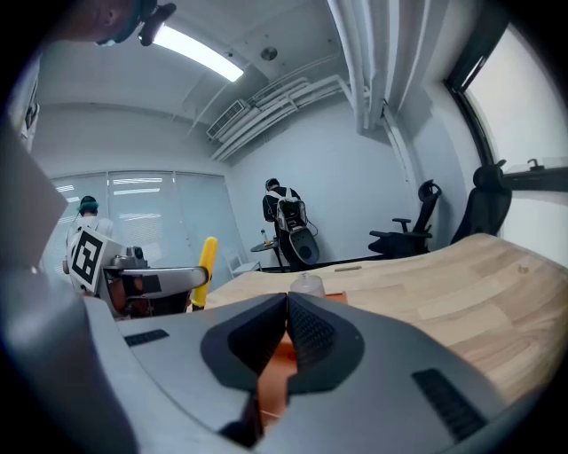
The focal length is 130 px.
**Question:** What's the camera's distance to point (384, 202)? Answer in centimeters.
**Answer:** ~162.4 cm

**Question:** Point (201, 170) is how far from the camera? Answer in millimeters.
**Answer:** ~2223 mm

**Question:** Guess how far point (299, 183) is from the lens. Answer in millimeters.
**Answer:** ~2156 mm

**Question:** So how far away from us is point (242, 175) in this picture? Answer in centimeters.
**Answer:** ~262.6 cm

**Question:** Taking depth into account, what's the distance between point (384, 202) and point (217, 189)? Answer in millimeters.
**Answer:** ~2923 mm

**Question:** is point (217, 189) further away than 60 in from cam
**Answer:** yes

